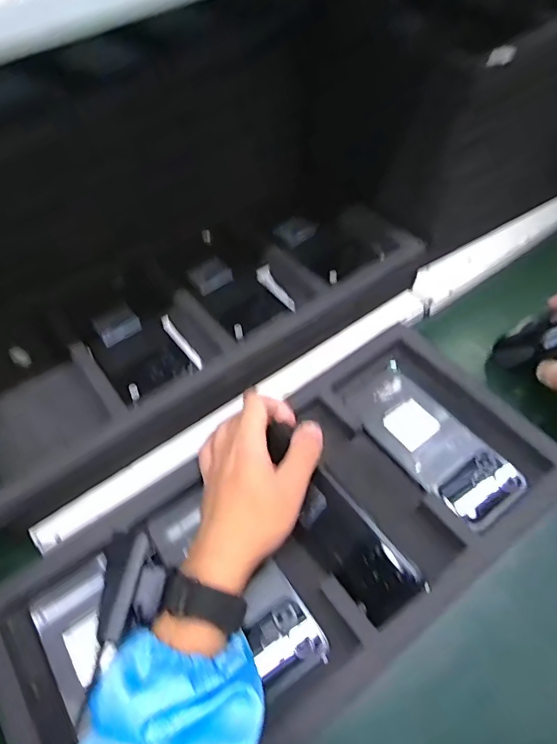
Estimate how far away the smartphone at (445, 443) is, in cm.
43.8
